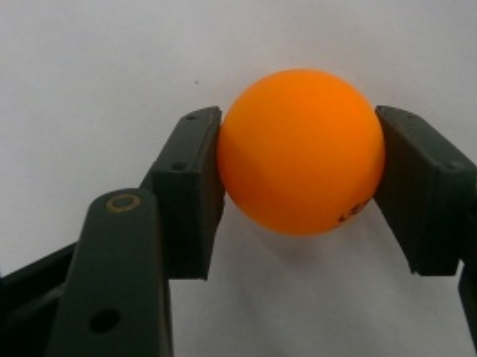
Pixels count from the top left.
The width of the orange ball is 4.0 cm.
